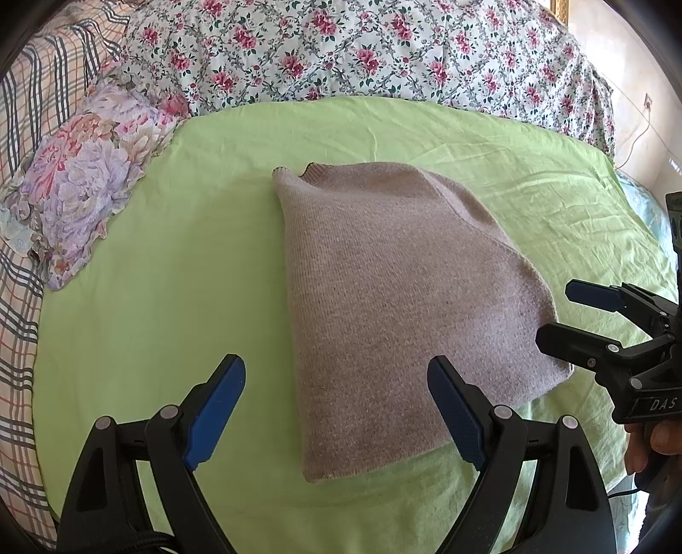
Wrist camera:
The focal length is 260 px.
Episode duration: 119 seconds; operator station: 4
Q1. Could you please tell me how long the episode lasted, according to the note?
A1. 119 seconds

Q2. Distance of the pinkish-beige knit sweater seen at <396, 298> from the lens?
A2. about 17.4 centimeters

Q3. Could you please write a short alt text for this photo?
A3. A folded pinkish-beige knit garment lies on a green sheet, with black gripper jaws in the foreground and floral fabric behind.

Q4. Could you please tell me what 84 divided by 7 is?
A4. It is 12.

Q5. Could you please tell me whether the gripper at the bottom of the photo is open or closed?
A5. The gripper is open, with its two jaws apart.

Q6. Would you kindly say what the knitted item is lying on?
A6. The knitted item is lying on a light green sheet.

